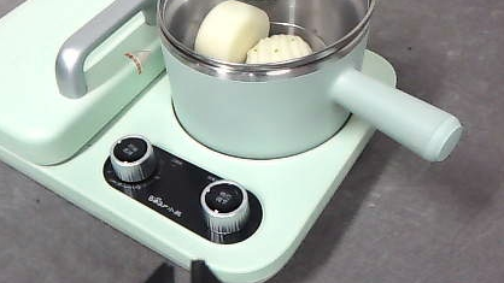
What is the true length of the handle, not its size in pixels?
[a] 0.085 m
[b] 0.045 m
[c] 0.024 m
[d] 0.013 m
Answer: [a]
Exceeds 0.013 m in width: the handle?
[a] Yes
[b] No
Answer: [a]
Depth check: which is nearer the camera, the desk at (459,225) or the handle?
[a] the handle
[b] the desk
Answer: [a]
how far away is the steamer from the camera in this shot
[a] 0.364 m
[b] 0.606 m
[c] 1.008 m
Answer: [a]
